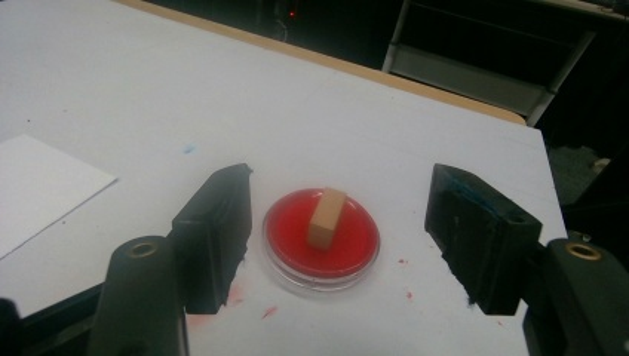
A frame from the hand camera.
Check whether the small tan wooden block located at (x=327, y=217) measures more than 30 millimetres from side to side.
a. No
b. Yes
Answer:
a. No
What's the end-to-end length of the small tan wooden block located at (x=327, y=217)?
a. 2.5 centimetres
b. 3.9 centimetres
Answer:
b. 3.9 centimetres
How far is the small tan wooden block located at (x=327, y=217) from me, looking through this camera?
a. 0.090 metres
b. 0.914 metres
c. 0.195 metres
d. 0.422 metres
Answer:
c. 0.195 metres
